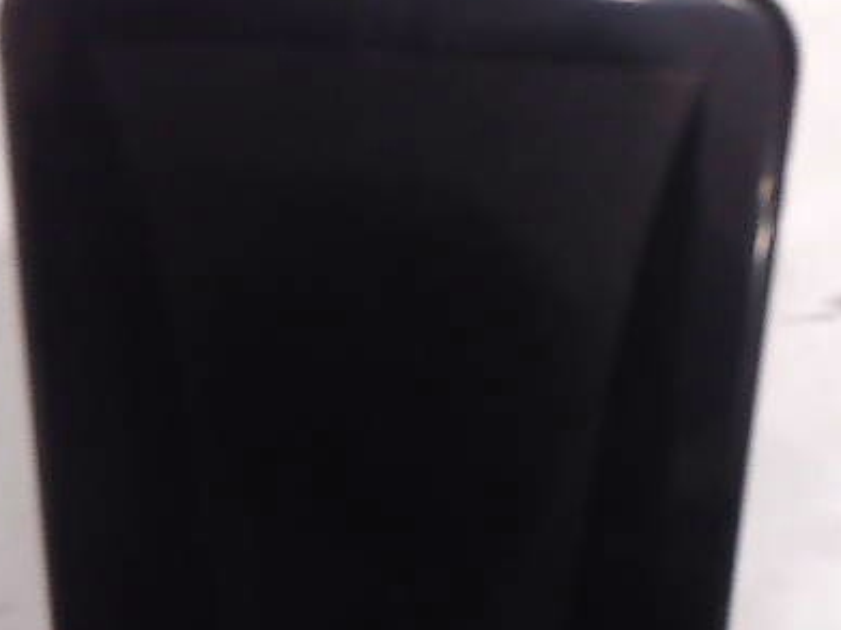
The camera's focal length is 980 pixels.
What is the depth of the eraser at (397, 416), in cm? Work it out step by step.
True size ≈ 4.8 cm
Edge pixels: (35, 416), (751, 416)
Size in the image = 751 - 35 = 716 px
Depth = focal length * true size / size in the image = 980 * 4.8 / 716 = 6.6 cm
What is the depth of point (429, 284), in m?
0.07
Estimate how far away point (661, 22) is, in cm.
6.2
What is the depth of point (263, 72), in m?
0.06
